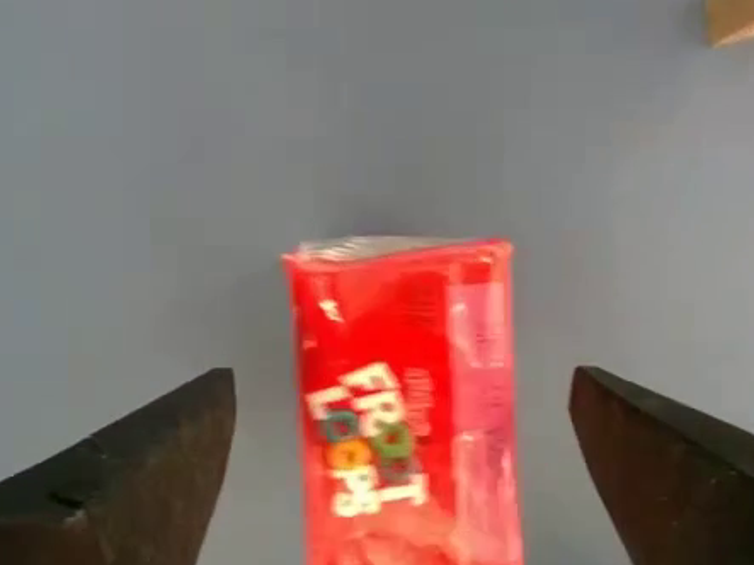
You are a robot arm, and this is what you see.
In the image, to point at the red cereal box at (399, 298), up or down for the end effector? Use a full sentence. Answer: In the camera picture, the vertical way to aim at the red cereal box is up.
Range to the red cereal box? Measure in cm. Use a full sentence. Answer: The distance between the lens and the red cereal box is 11 cm.
